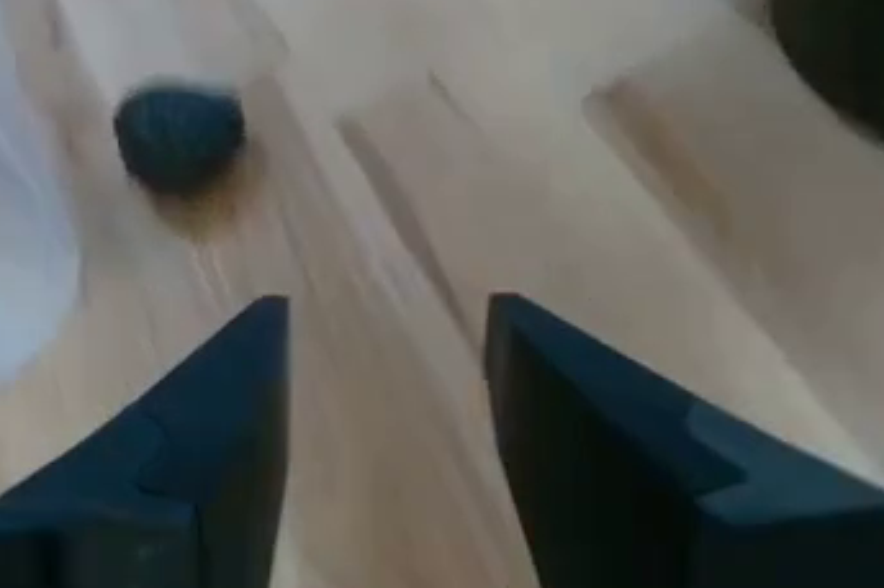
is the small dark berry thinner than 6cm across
Yes

